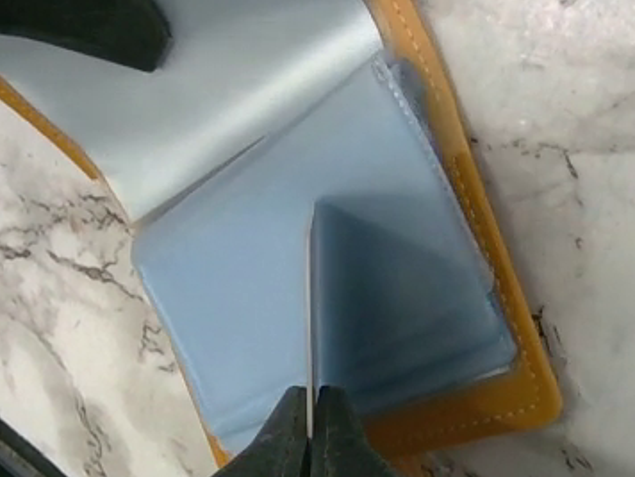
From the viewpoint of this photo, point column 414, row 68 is 15.3 cm away.
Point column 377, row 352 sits 15.3 cm from the camera.
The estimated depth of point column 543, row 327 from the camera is 14.4 cm.
